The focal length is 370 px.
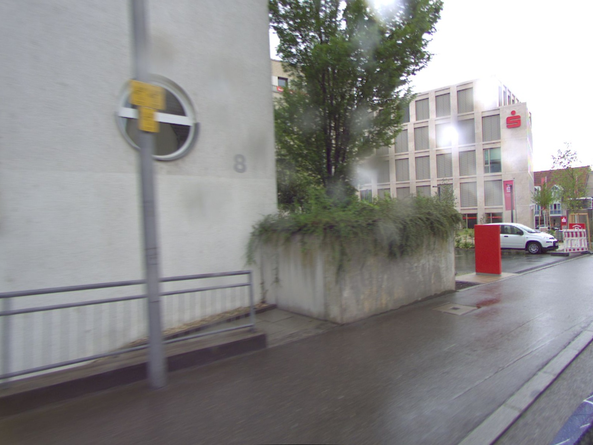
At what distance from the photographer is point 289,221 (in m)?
6.14

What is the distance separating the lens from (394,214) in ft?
20.8

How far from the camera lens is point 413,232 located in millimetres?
6265

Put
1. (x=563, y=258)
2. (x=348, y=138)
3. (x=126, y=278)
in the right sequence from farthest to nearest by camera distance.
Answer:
(x=563, y=258), (x=348, y=138), (x=126, y=278)

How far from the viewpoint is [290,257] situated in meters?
6.05

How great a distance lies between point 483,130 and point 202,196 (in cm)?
4602

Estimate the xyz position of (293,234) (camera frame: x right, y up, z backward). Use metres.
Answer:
(-0.05, -0.19, -5.95)

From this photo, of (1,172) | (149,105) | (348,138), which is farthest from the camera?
(348,138)

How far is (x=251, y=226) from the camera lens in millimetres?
6593

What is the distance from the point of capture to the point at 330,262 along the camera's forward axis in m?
5.33

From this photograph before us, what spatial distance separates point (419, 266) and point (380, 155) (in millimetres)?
46850

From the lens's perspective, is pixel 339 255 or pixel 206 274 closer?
pixel 339 255

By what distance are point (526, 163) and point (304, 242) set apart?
44896 millimetres

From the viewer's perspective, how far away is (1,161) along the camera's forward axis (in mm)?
4268

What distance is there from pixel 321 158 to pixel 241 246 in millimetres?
2452

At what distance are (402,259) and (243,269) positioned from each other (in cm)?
276

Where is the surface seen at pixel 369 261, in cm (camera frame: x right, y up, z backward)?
(112, -57, -566)

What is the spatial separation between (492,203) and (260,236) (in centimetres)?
4465

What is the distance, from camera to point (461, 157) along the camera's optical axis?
150 feet

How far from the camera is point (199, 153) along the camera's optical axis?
19.4 feet

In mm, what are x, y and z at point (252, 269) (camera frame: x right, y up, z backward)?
(-779, -811, -6616)

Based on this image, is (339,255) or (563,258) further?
(563,258)

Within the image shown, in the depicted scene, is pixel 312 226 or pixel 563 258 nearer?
pixel 312 226
